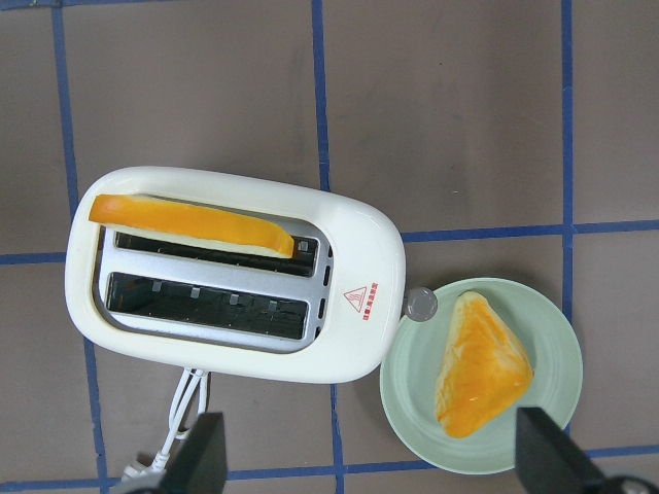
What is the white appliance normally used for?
It is normally used for toasting bread.

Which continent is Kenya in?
Kenya is in Africa.

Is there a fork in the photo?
No, there is no fork in view.

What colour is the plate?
The plate is pale green.

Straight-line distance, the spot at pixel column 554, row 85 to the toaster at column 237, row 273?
Somewhere around 35.8 cm.

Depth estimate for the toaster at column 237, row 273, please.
31.2 cm.

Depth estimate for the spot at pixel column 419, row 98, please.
It's 46.0 cm away.

